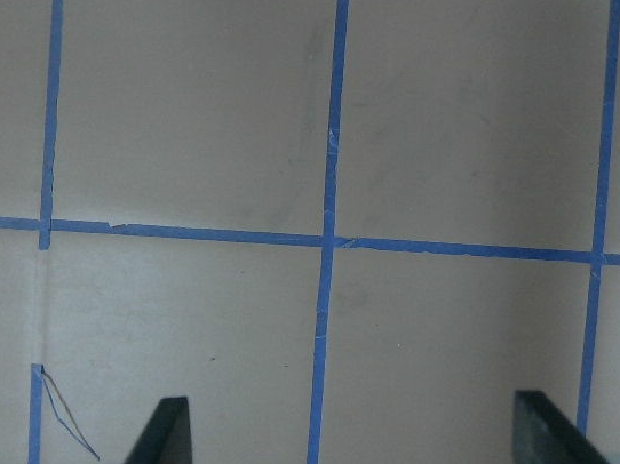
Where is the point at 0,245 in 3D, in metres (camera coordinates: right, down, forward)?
(-0.270, 0.011, 0.464)

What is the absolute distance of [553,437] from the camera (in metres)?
0.123

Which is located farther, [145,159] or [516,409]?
[145,159]

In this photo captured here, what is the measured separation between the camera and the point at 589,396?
0.481 meters

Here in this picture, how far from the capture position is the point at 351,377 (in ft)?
1.564

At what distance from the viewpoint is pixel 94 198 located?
462mm

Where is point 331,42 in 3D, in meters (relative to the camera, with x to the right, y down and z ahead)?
(0.018, -0.164, 0.455)

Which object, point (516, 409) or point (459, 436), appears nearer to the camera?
point (516, 409)

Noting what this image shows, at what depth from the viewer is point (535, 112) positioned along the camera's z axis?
0.462m

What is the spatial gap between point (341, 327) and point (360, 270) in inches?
2.11

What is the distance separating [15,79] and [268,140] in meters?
0.224

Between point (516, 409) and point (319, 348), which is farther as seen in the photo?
point (319, 348)

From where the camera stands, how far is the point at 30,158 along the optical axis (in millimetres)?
459

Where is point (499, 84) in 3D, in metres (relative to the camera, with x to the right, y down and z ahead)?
(0.165, -0.129, 0.460)

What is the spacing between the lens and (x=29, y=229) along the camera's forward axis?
46.3 cm

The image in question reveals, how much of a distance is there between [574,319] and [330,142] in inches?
10.57

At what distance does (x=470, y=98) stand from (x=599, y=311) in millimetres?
222

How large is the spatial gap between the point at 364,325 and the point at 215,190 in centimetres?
17.7

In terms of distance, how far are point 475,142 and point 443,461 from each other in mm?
286

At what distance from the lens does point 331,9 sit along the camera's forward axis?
453 mm

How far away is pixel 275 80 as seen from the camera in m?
0.457
